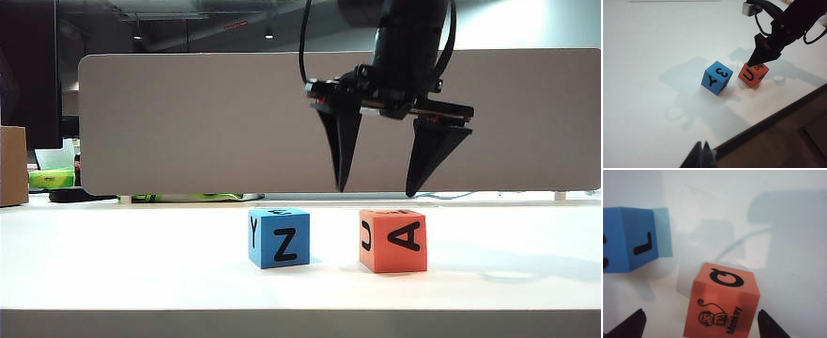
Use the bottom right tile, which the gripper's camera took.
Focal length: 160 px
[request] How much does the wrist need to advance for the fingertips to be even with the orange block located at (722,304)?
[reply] 2.0 centimeters
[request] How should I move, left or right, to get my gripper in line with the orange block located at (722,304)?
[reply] Right
